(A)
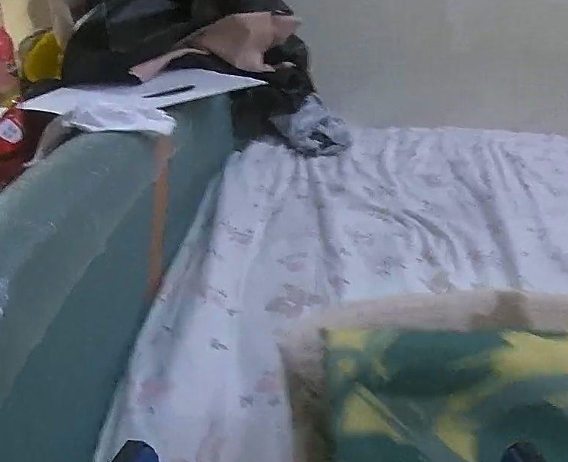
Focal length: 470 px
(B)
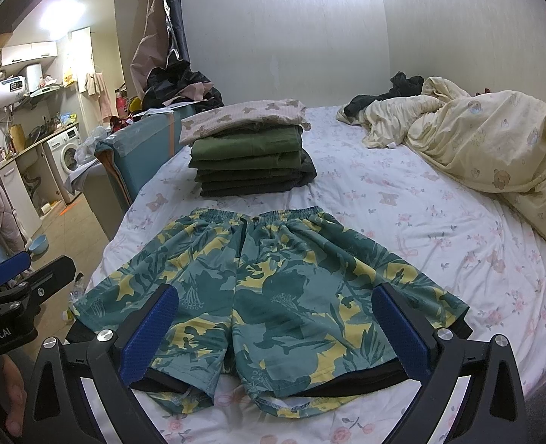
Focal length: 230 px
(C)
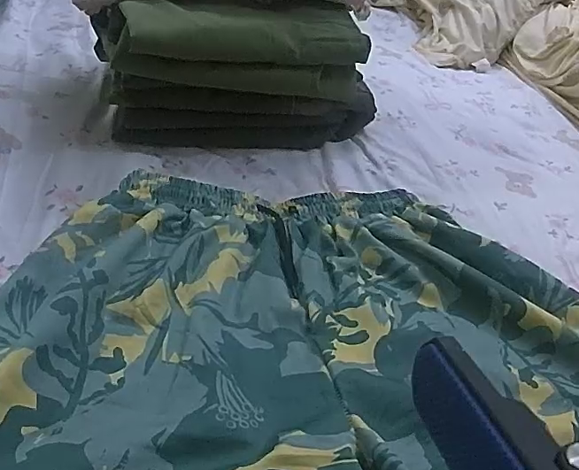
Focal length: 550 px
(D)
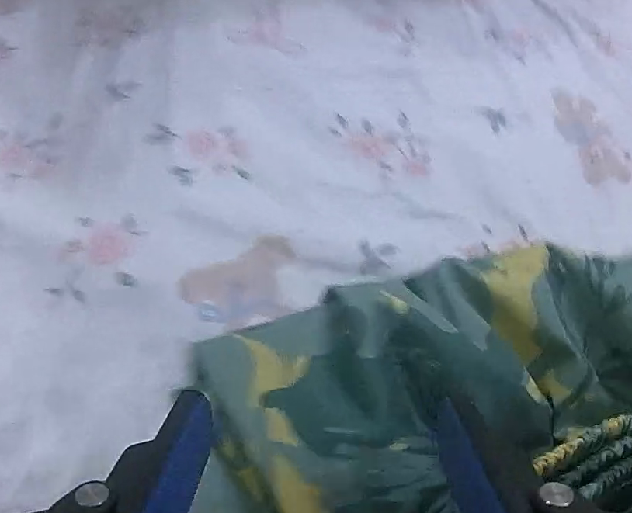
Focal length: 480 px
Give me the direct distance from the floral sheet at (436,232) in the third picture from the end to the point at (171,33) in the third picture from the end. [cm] 151.3 centimeters.
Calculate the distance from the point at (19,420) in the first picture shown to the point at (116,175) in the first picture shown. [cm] 22.8 centimeters.
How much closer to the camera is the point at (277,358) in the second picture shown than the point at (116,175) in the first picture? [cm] 15.4 centimeters.
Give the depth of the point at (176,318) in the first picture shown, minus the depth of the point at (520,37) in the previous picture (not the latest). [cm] -47.8 centimeters.
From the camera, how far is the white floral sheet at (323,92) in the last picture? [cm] 25.7 centimeters.
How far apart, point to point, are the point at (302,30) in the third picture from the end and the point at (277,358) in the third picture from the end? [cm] 186.5 centimeters.
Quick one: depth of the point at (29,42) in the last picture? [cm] 25.8 centimeters.
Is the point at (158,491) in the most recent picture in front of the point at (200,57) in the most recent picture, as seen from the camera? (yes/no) Yes.
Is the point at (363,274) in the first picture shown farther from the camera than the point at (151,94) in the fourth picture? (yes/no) Yes.
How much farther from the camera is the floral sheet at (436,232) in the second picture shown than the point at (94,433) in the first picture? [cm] 6.2 centimeters.
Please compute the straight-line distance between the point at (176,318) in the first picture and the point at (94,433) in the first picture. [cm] 16.9 centimeters.
